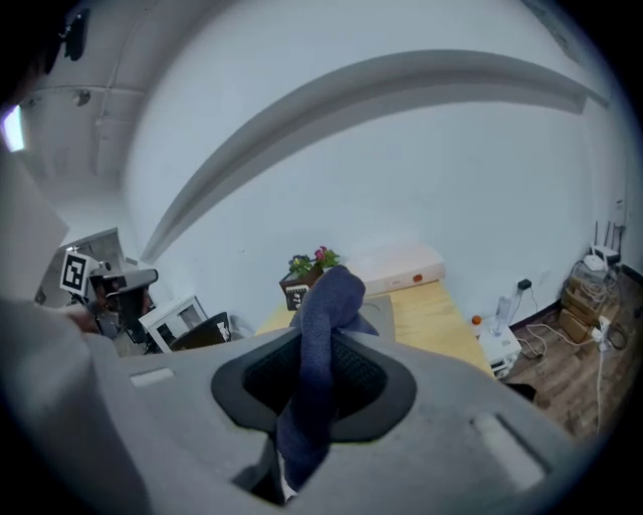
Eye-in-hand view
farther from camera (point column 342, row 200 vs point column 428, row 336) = Point column 342, row 200.
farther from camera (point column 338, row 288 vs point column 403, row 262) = Point column 403, row 262.
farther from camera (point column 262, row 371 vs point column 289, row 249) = Point column 289, row 249.
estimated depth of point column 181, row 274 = 50.7 inches.
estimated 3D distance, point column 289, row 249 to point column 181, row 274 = 56.9 inches.
